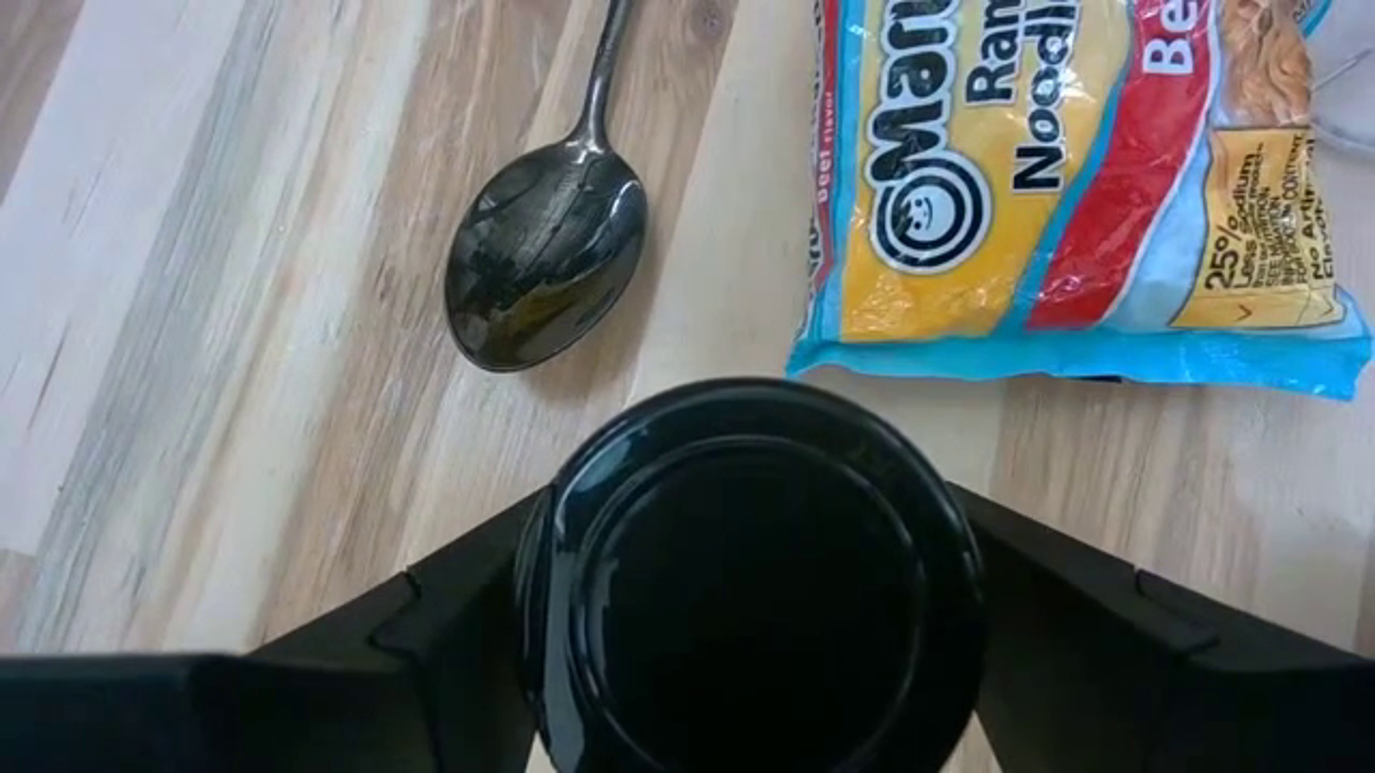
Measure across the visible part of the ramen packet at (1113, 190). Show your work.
Physical size ≈ 10.1 cm
Endpoints: (814, 177), (1319, 199)
Size in the image = √((1319 - 814)² + (199 - 177)²) = 505 px
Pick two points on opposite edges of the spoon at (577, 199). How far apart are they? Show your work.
Physical size ≈ 3.5 cm
Endpoints: (519, 159), (641, 243)
Size in the image = √((641 - 519)² + (243 - 159)²) = 148 px
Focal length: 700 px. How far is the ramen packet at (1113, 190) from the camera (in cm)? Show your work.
Depth = focal length × physical size / size in the image = 700 × 10.1 / 505 = 14.0 cm
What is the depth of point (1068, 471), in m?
0.168
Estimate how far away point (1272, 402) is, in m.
0.169
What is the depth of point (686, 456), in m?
0.072
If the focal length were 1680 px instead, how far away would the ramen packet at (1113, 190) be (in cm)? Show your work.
Depth = focal length × physical size / size in the image = 1680 × 10.1 / 505 = 33.6 cm
